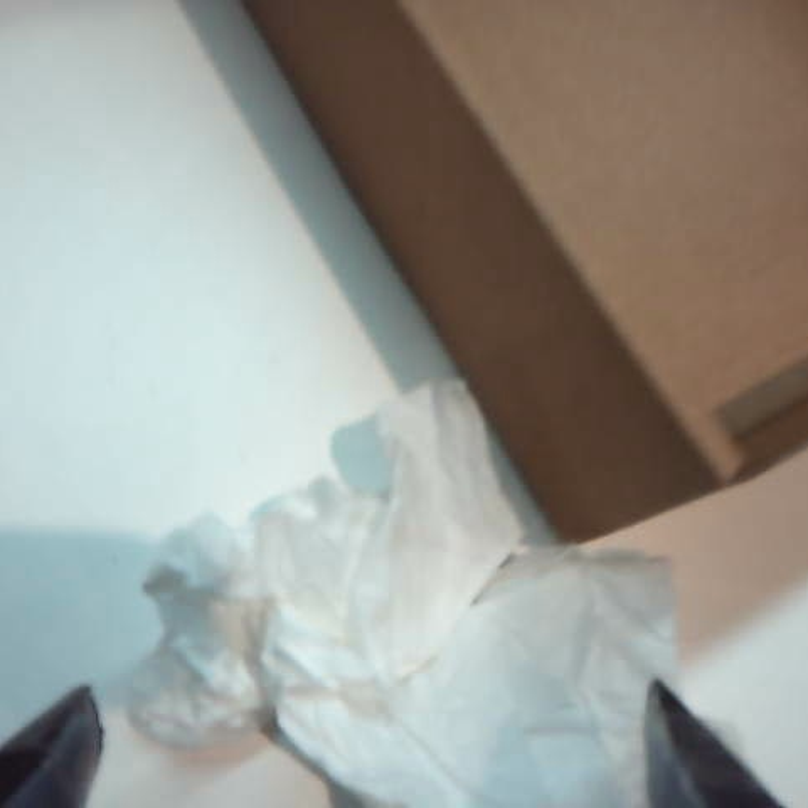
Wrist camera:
Operator: Which vertical adjustment, up or down in the camera picture, aims the jaws straight at the box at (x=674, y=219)?
A. up B. down
Robot: A
Operator: What's the camera's distance to the box?
A. 18.5 cm B. 12.0 cm
Robot: A
Operator: Is the target, the box, left or right of where the fingers are?
A. right B. left
Robot: A
